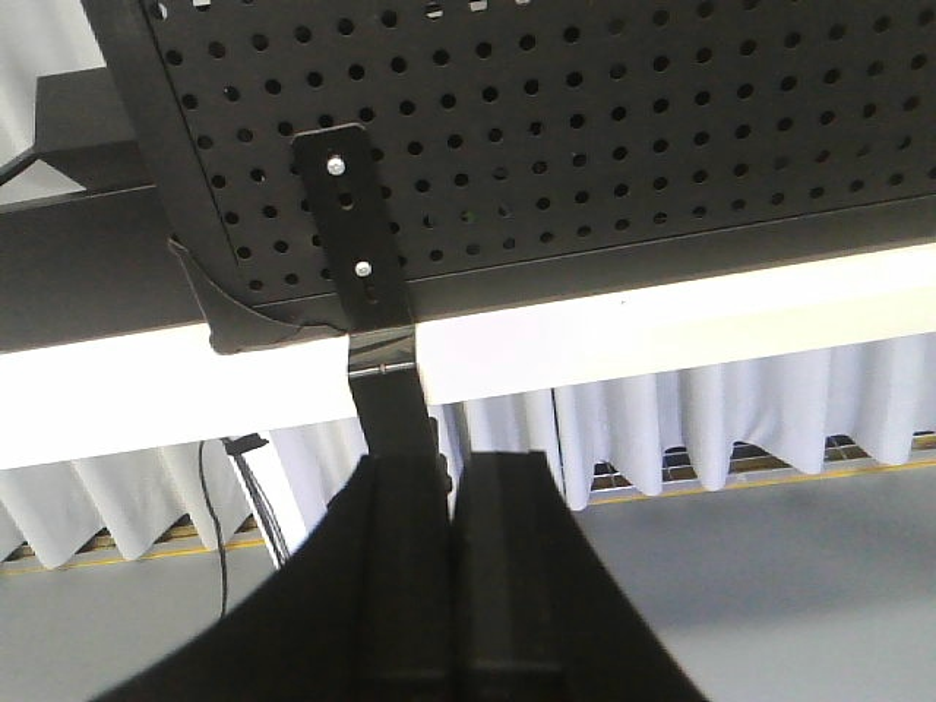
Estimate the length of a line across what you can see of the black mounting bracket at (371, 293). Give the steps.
Physical size ≈ 3.0 cm
Edges: (341, 301), (405, 285)
Apparent size = √((405 - 341)² + (301 - 285)²) = 66 px
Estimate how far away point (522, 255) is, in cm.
31.9
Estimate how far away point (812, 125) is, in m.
0.289
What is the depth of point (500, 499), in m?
0.098
